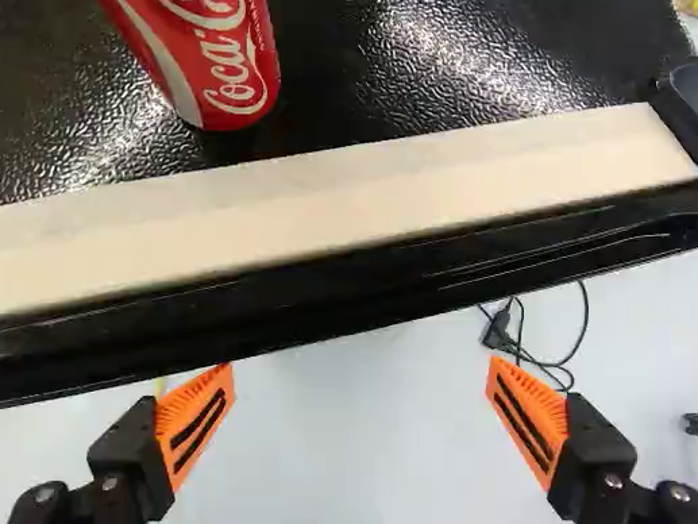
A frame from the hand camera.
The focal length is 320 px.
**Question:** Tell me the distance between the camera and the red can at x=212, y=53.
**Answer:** It's roughly 125 mm from the lens.

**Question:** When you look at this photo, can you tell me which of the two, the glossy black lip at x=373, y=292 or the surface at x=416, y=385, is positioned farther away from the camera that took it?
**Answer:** The surface at x=416, y=385 sits farther back.

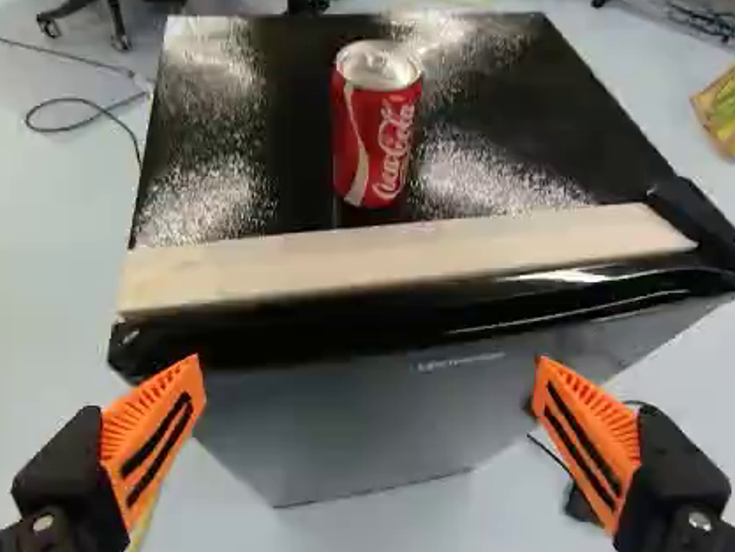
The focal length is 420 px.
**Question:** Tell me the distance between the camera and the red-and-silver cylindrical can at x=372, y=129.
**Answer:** It's roughly 274 mm from the lens.

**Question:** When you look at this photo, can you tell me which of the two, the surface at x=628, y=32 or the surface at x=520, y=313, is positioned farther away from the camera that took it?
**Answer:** The surface at x=628, y=32 sits farther back.

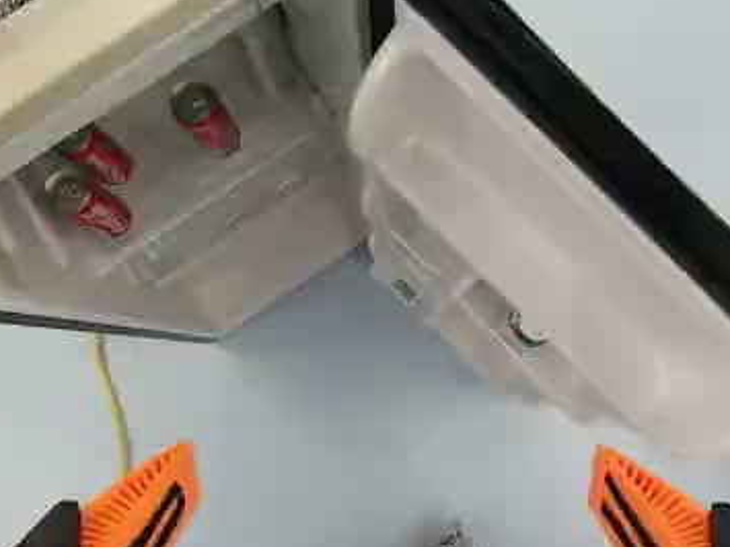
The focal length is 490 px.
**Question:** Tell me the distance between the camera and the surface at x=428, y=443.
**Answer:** It's roughly 1030 mm from the lens.

